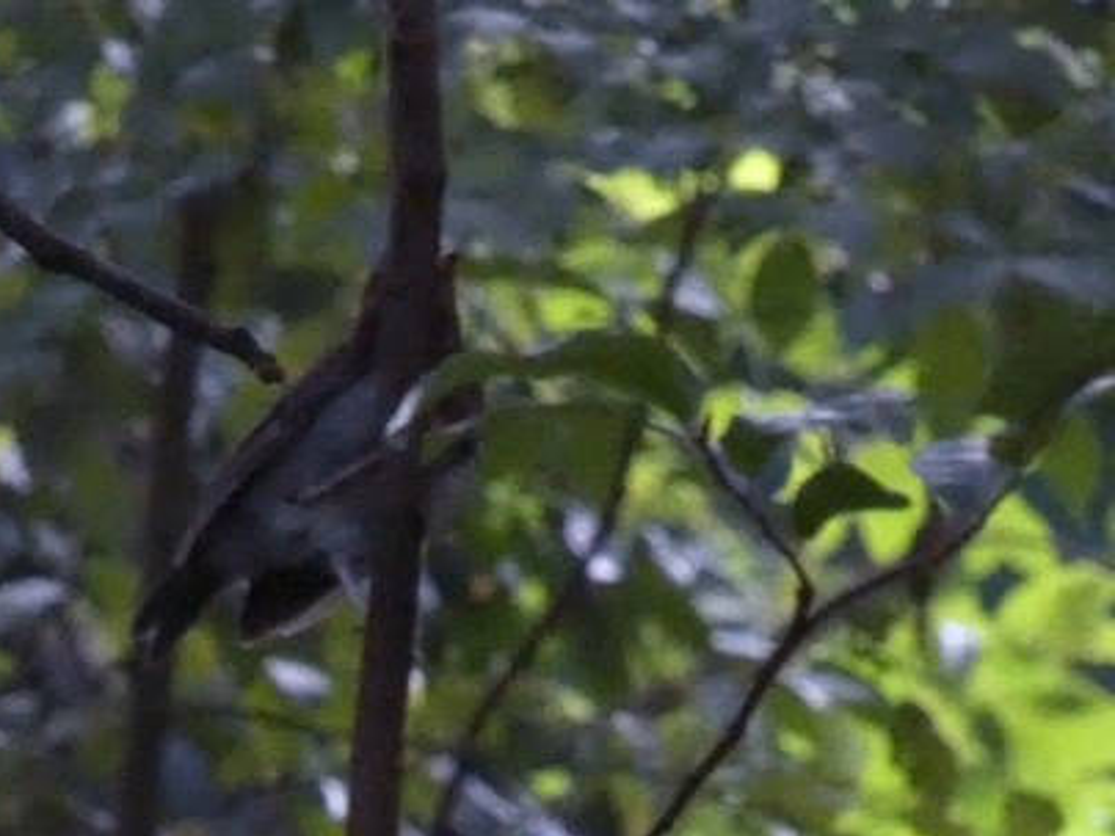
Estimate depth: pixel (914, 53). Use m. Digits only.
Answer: 1.36
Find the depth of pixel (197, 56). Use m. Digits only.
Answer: 1.39
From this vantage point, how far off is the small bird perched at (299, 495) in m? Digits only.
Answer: 1.12
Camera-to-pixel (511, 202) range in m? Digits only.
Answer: 1.34
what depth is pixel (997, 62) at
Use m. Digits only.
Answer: 1.33
